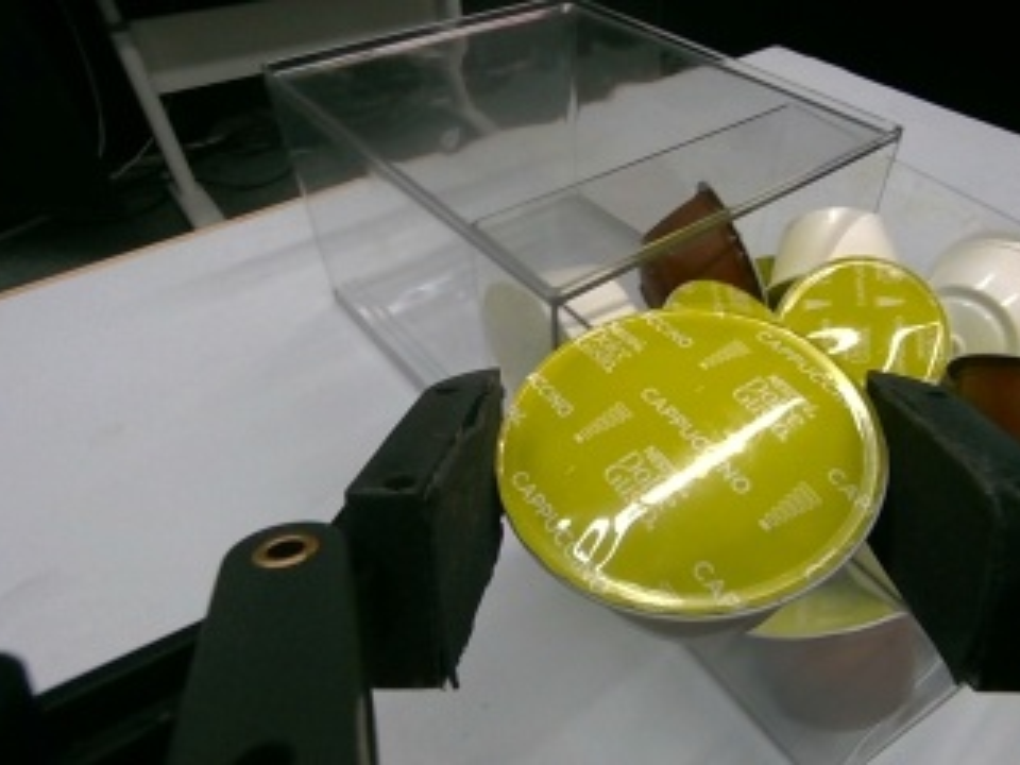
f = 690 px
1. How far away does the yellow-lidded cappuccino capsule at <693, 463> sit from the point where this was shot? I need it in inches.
3.5 inches
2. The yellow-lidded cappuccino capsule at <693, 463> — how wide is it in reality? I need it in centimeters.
4.9 centimeters
